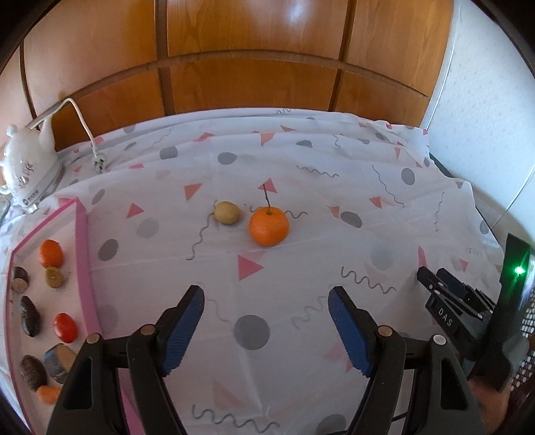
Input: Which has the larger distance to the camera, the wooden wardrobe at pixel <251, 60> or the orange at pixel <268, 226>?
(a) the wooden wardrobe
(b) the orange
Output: (a)
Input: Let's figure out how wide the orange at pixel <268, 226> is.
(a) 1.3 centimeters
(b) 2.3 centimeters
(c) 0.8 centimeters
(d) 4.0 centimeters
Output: (d)
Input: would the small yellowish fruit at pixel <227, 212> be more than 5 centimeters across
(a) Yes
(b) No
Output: (b)
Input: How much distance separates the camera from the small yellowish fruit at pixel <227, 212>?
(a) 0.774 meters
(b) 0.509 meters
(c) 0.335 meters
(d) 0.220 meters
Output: (d)
